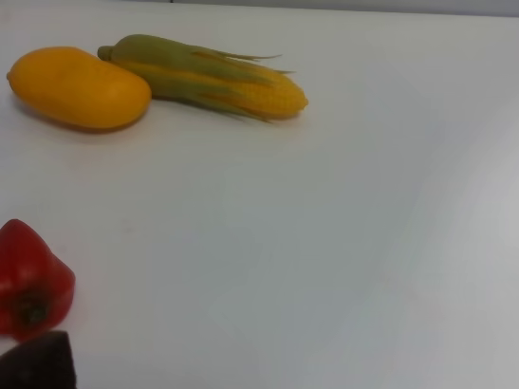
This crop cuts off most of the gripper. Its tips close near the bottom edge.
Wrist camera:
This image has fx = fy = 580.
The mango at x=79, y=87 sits 41.1 centimeters from the gripper's fingertips.
